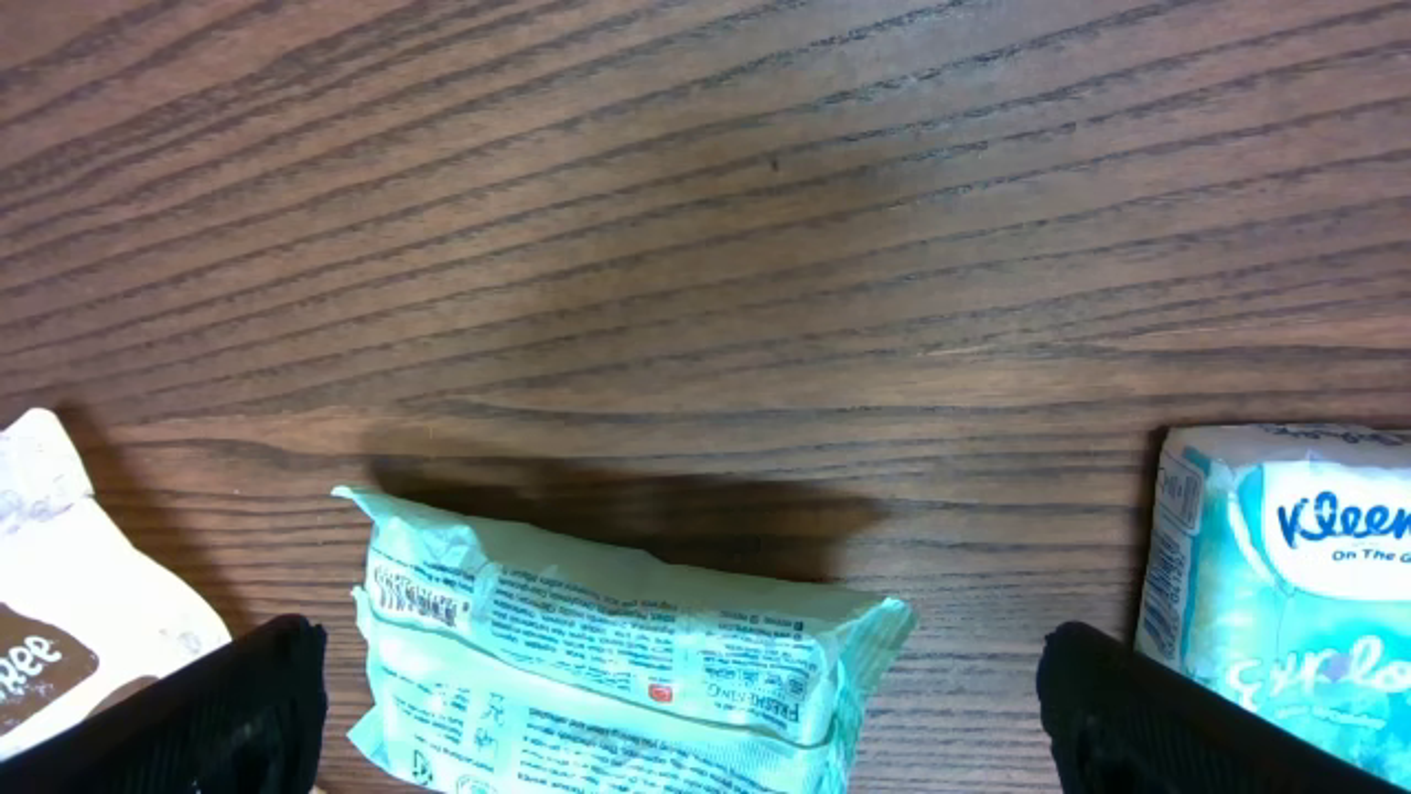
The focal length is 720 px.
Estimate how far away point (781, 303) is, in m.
0.151
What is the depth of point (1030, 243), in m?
0.140
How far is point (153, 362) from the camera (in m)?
0.178
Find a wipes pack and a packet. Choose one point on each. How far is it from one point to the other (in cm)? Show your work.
Wipes pack: pixel (1275, 594), depth ≈ 12.5 cm
Packet: pixel (585, 669), depth ≈ 15.0 cm
Offset in the image plane ≈ 12.8 cm
Depth offset = 15.0 − 12.5 = 2.5 cm
Distance = √(offset in the image plane² + depth offset²) = √(12.8² + 2.5²) = 13.0 cm
